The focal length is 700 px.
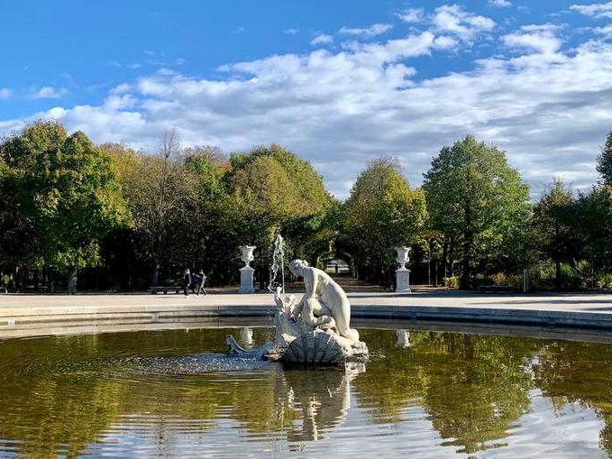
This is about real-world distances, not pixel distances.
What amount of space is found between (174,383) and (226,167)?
60.3 meters

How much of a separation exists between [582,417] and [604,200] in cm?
2774

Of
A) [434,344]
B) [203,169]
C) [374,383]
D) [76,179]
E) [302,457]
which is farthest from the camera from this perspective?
[203,169]

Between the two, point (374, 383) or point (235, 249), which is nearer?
point (374, 383)

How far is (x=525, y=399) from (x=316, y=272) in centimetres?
495

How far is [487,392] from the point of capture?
10046 millimetres

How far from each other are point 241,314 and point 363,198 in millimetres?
26074

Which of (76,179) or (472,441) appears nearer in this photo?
(472,441)

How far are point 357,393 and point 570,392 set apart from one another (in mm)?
3057

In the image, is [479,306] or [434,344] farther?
[479,306]

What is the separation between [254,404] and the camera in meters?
9.44

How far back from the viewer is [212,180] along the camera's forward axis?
4673 centimetres

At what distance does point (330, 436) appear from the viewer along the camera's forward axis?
25.5 ft

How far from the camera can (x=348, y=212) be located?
157ft

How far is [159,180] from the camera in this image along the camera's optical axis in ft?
137

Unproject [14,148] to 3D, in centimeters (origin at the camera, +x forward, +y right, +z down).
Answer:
(4189, -1743, -486)

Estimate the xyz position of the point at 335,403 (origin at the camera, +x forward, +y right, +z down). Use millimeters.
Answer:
(9454, 401, 2347)

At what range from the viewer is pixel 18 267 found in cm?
4436

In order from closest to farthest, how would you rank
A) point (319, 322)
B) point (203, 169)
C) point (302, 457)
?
1. point (302, 457)
2. point (319, 322)
3. point (203, 169)

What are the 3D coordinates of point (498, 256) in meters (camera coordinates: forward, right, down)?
(41.78, 11.49, 1.61)

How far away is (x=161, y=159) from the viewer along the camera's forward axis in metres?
42.7

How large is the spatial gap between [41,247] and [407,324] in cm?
2376

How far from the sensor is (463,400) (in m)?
9.51
